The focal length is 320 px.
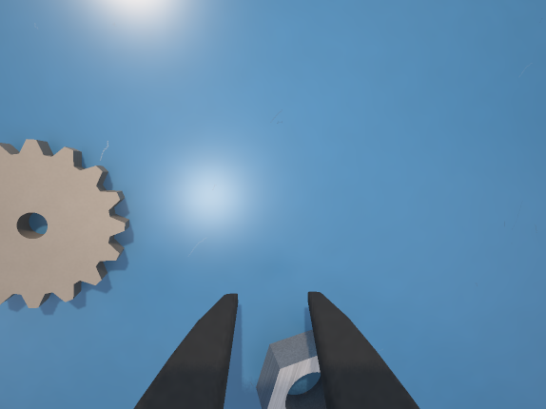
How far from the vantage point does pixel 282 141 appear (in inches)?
4.85

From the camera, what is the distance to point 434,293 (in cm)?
14.7

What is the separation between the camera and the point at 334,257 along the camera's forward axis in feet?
0.44

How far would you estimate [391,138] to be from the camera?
0.13 m

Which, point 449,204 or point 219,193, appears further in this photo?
point 449,204

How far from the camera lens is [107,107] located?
108 mm

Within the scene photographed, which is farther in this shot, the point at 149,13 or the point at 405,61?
the point at 405,61

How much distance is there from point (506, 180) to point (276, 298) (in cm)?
11.9

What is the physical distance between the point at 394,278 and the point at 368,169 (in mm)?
49

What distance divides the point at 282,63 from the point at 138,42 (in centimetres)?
5.0

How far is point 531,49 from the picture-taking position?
0.14 meters

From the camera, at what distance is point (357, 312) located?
0.455 feet

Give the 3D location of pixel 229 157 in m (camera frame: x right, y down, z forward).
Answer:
(-0.016, -0.017, 0.119)

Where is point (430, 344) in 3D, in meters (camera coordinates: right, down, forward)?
(0.073, 0.065, 0.149)

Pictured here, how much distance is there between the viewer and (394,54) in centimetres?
13.0

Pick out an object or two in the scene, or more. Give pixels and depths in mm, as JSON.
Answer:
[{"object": "gear", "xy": [65, 210], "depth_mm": 102}, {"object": "nut", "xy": [280, 379], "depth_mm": 115}]

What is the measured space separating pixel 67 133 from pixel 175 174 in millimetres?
36
